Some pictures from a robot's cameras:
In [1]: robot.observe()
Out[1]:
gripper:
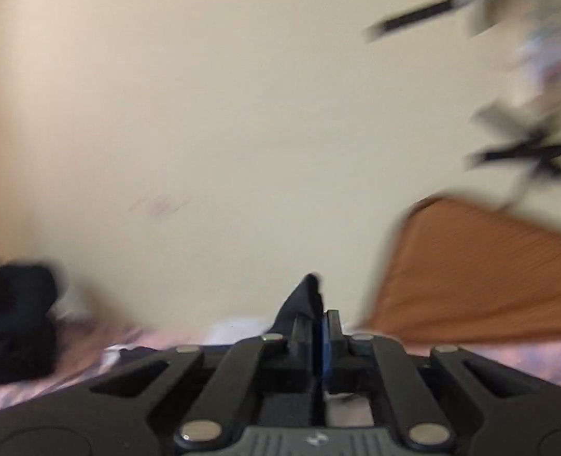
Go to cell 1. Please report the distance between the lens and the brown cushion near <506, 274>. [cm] Approximately 40.5 cm
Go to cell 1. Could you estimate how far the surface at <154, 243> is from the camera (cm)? Approximately 54.7 cm
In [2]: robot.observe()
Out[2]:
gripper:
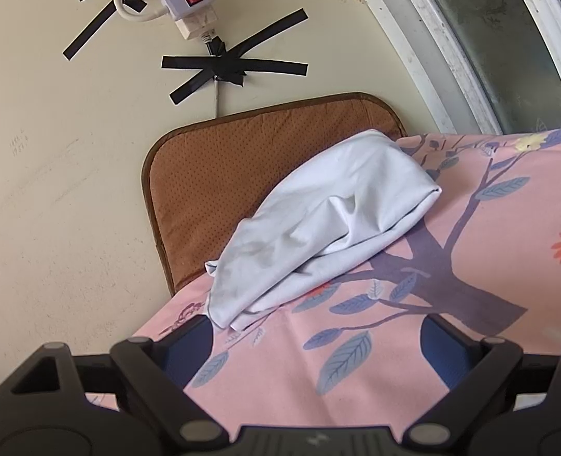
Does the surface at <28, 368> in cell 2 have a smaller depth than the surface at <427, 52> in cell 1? Yep
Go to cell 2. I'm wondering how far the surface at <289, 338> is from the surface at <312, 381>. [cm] Approximately 6.3 cm
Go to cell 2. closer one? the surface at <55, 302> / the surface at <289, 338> The surface at <289, 338>
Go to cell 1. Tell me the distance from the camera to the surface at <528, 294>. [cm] Approximately 39.9 cm
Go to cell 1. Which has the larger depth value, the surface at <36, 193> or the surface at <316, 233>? The surface at <36, 193>
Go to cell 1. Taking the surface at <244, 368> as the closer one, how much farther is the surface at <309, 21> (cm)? Approximately 33.9 cm
